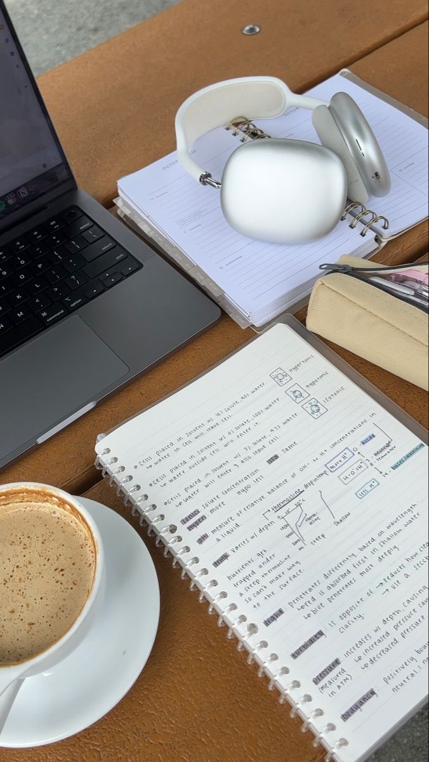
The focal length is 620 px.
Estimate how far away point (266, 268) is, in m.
0.573
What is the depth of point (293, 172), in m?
0.519
